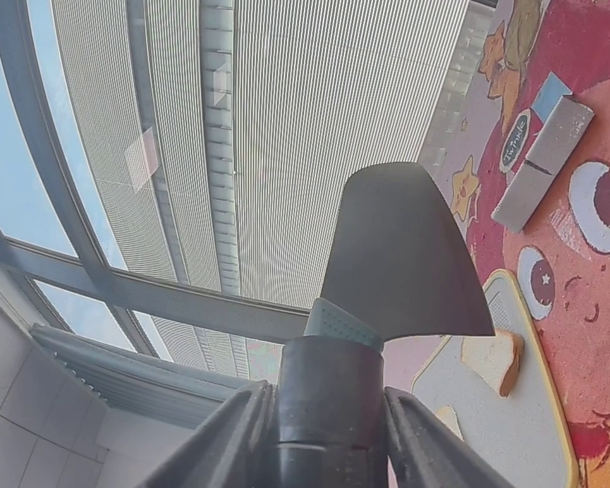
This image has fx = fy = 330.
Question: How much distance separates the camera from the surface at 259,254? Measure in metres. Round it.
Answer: Its depth is about 1.42m.

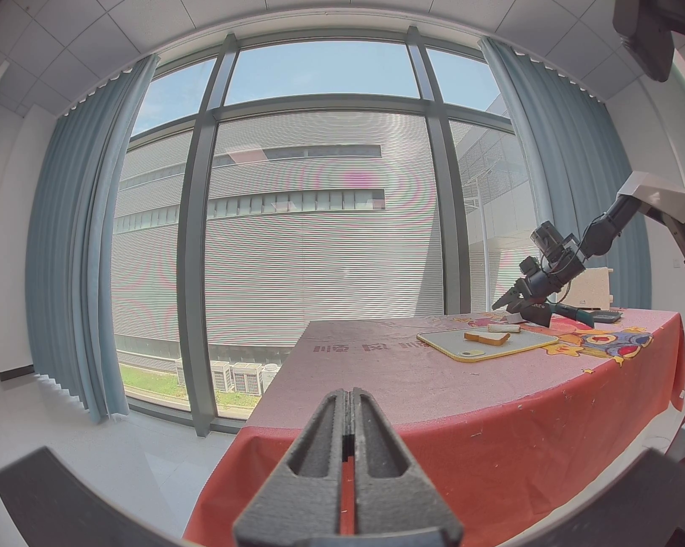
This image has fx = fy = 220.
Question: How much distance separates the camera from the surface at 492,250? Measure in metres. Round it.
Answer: Its depth is about 1.23m.

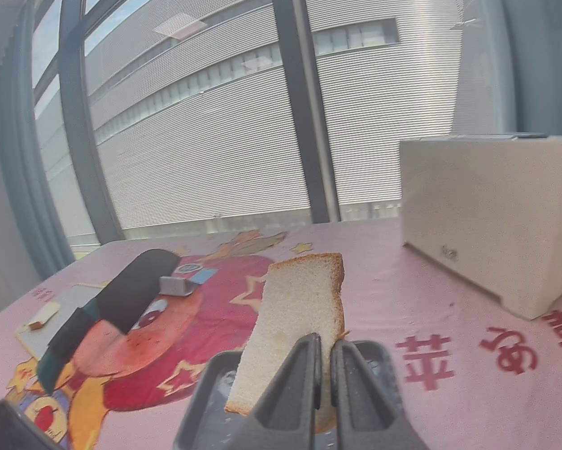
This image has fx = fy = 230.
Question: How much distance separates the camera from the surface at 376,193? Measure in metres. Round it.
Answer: Its depth is about 0.83m.

